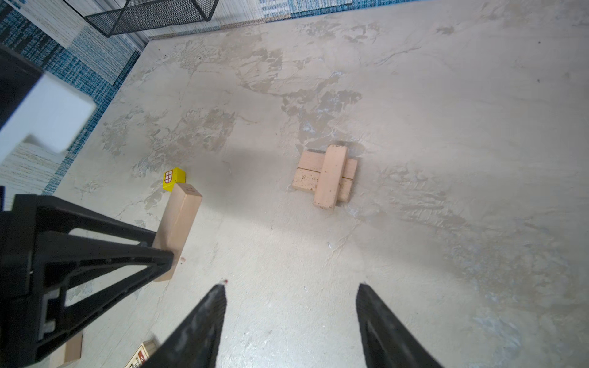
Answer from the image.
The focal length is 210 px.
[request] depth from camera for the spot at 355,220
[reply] 9.8 in
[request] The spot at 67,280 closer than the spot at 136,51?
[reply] yes
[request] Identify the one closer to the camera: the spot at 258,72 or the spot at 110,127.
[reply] the spot at 258,72
